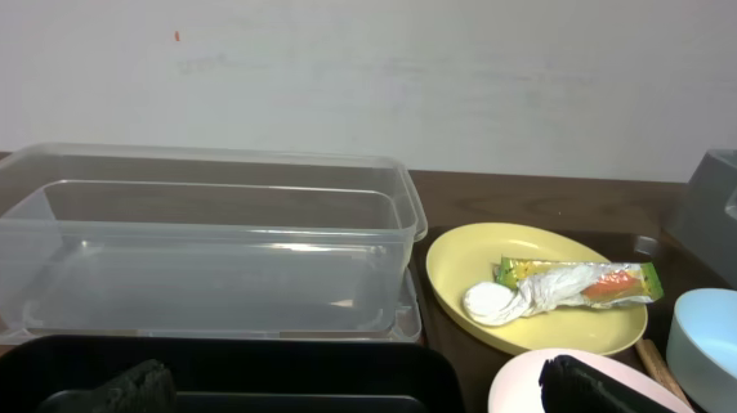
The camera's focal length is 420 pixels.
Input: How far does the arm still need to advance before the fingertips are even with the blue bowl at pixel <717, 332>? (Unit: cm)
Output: 19
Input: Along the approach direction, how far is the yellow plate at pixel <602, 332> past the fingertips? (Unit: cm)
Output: 20
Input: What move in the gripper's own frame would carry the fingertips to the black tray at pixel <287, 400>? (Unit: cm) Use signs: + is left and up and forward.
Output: [+4, -14, +12]
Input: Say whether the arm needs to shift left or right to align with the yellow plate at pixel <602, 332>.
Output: right
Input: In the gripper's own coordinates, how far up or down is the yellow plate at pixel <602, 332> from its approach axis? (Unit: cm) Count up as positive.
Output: -15
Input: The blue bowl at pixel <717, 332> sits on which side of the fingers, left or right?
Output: right
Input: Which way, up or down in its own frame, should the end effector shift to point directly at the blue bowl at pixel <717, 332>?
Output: down
